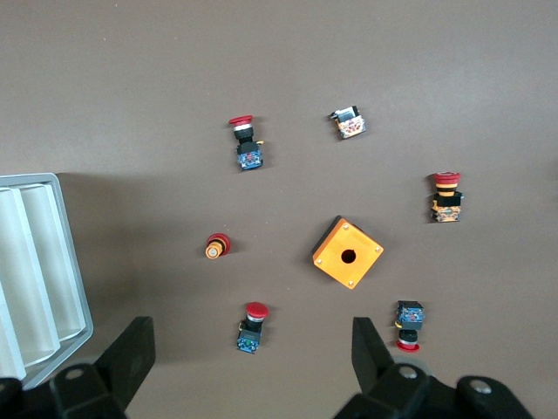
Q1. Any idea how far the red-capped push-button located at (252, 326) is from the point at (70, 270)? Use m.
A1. Around 0.313 m

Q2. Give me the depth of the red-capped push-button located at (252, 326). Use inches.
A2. Around 22.0 in

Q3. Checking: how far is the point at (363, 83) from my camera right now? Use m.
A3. Around 0.509 m

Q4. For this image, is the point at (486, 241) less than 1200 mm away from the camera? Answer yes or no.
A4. Yes

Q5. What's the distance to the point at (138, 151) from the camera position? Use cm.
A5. Around 53.5 cm

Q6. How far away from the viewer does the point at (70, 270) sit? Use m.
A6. Around 0.549 m

